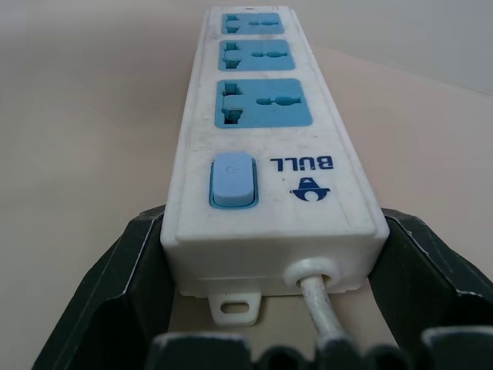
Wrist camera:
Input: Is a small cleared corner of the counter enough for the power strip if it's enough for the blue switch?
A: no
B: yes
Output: A
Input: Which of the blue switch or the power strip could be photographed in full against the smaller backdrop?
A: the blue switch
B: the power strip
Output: A
